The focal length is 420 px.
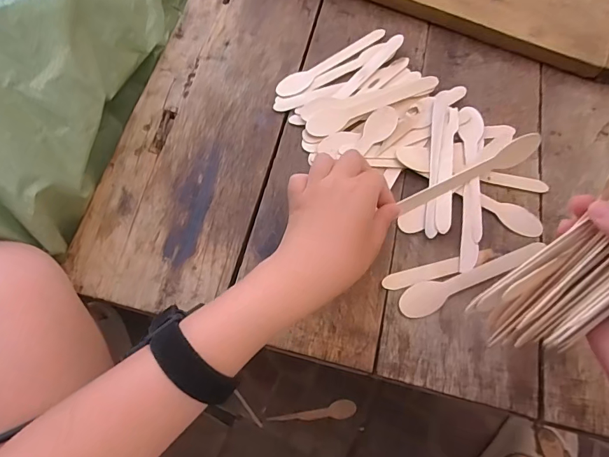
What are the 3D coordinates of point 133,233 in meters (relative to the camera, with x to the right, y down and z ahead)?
(-0.163, 0.005, 0.393)

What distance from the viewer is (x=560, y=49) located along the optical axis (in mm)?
488

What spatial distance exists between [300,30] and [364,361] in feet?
1.260

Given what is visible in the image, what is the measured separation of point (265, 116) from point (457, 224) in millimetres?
227

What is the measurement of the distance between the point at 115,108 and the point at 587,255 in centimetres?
48.4

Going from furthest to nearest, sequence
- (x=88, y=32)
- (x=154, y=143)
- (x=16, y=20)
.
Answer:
(x=154, y=143) → (x=88, y=32) → (x=16, y=20)

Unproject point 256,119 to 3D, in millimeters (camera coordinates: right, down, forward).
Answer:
(-53, -118, 449)

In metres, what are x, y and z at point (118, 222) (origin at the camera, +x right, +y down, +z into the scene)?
(-0.179, -0.006, 0.397)

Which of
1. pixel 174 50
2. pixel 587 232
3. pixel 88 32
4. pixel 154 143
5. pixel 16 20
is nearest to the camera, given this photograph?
pixel 587 232

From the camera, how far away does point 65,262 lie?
377 millimetres

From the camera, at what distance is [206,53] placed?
0.482 metres

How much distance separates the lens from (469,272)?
15.11 inches

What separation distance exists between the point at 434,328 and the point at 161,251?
0.257 m

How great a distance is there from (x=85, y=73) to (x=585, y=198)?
409 millimetres

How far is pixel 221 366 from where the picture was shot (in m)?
0.272

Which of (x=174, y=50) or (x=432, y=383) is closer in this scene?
(x=432, y=383)

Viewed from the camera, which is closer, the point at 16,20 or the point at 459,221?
the point at 16,20

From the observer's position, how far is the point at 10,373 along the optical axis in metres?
0.261

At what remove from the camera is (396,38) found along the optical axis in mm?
479

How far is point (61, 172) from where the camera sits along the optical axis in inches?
13.82

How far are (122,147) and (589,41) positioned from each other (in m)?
0.543

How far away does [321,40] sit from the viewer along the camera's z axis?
0.497 m

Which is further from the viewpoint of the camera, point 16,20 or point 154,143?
point 154,143
